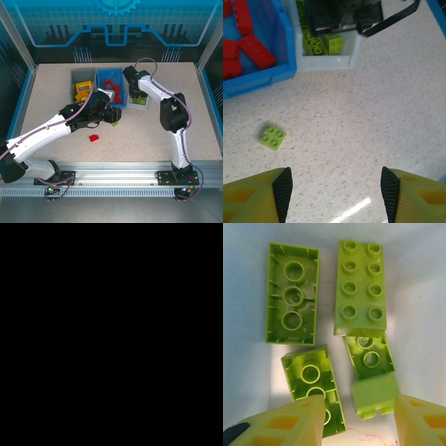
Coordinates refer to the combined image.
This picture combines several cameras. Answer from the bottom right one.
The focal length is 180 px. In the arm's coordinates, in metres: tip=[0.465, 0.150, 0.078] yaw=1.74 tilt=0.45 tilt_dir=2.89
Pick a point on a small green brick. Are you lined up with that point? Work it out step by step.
Small green brick: pixel (375, 398)
Spot straight below the gripper: (345, 374)
Offset right in the image ~ 0.016 m
Offset up in the image ~ -0.009 m
Image right, in the arm's axes = (cos(yaw), sin(yaw)) = (cos(1.74), sin(1.74)) = (-0.168, 0.986)
Image up, in the arm's axes = (-sin(yaw), cos(yaw)) = (-0.986, -0.168)
Move = offset right * image right + offset up * image up = 0.016 * (-0.168, 0.986) + (-0.009) * (-0.986, -0.168) = (0.006, 0.017) m
Goal = tip + move = (0.465, 0.150) + (0.006, 0.017) = (0.471, 0.167) m
Distance to move = sqrt(0.006**2 + 0.017**2) = 0.018 m
Lined up (within 0.02 m)? 0.018 < 0.02, so yes
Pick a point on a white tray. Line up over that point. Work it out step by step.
White tray: pixel (430, 315)
Spot straight below the gripper: (345, 374)
Offset right in the image ~ 0.042 m
Offset up in the image ~ 0.046 m
Image right, in the arm's axes = (cos(yaw), sin(yaw)) = (cos(1.74), sin(1.74)) = (-0.168, 0.986)
Image up, in the arm's axes = (-sin(yaw), cos(yaw)) = (-0.986, -0.168)
Move = offset right * image right + offset up * image up = 0.042 * (-0.168, 0.986) + 0.046 * (-0.986, -0.168) = (-0.052, 0.034) m
Goal = tip + move = (0.465, 0.150) + (-0.052, 0.034) = (0.413, 0.184) m
Distance to move = sqrt((-0.052)**2 + 0.034**2) = 0.062 m
Lined up before the move (within 0.02 m)? 0.062 >= 0.02, so no
